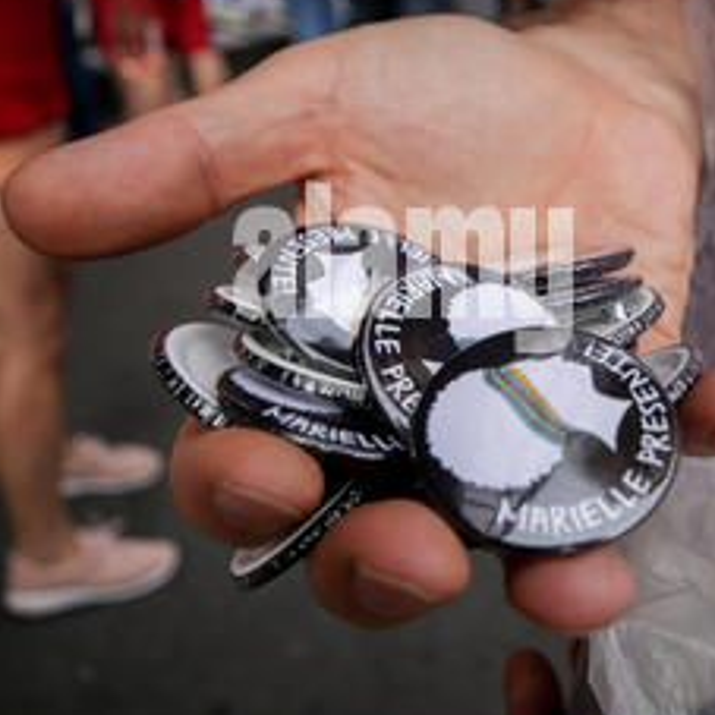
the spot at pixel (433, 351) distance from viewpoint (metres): 0.87
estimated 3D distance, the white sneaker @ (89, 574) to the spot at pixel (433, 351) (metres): 0.94
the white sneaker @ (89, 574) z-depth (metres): 1.62
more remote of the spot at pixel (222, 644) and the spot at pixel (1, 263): spot at pixel (222, 644)
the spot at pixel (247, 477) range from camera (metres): 0.74
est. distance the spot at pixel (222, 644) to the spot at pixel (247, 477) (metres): 0.90
